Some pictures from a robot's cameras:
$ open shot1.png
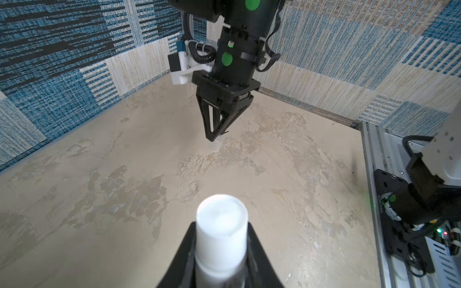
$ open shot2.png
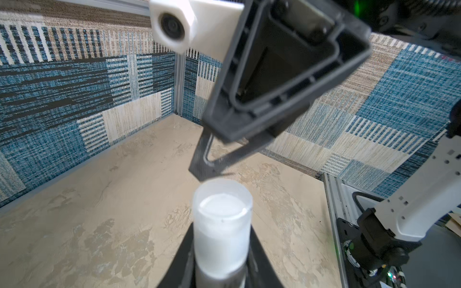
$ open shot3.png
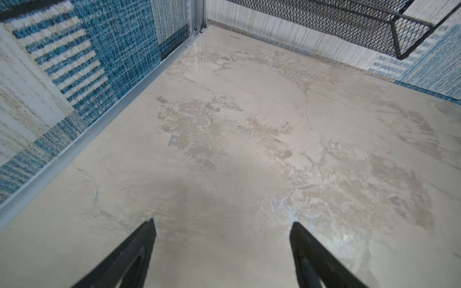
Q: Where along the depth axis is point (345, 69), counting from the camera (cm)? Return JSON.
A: {"result_cm": 36.1}
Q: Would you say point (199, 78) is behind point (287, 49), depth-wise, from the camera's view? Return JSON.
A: {"result": false}
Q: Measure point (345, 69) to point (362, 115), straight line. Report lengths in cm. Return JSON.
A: {"result_cm": 13.5}
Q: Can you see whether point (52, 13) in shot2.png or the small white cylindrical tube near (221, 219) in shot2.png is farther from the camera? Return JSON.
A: {"result": "point (52, 13) in shot2.png"}
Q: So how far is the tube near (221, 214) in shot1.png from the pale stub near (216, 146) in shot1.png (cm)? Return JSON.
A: {"result_cm": 34.8}
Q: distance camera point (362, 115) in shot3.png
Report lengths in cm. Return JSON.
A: {"result_cm": 28.5}
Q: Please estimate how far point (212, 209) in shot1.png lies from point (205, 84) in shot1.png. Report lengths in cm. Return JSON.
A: {"result_cm": 16.9}
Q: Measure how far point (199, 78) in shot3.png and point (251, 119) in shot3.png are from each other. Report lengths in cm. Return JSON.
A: {"result_cm": 12.2}
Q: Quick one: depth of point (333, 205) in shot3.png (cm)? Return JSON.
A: {"result_cm": 19.2}
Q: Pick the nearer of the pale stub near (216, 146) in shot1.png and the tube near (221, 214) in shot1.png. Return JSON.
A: {"result": "tube"}
